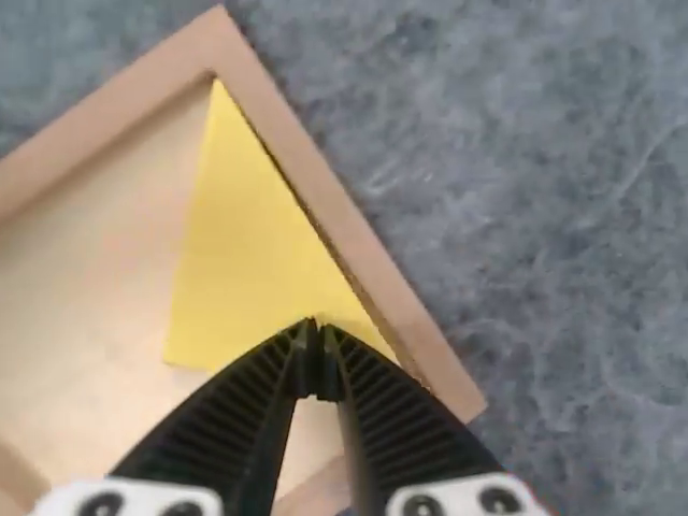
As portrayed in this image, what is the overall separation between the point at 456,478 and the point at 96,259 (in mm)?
93

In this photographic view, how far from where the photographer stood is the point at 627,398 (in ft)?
0.478

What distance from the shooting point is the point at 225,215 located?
0.118 meters

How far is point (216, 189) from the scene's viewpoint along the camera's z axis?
0.384 feet

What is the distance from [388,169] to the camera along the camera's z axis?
125 mm

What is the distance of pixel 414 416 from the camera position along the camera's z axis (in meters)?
0.094

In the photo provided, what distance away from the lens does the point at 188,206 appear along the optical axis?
4.65 inches

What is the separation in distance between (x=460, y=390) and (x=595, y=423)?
0.160 feet

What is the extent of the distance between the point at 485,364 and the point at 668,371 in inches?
2.23

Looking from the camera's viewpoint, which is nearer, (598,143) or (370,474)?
(370,474)

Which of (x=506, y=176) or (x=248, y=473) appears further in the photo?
(x=506, y=176)

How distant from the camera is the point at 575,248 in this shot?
134 millimetres

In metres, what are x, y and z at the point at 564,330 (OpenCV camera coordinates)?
(0.064, 0.022, 0.139)

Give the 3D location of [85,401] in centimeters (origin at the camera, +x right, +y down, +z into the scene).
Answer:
(-6.4, 3.8, 12.4)

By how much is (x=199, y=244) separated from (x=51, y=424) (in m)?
0.060

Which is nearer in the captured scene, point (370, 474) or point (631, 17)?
point (370, 474)

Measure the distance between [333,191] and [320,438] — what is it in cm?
6.5

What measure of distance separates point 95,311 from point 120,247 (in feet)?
0.056

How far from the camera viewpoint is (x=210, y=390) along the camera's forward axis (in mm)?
96

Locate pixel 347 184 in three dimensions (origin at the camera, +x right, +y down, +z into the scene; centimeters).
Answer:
(0.2, -1.7, 12.5)

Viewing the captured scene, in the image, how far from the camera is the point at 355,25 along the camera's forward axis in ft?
0.384
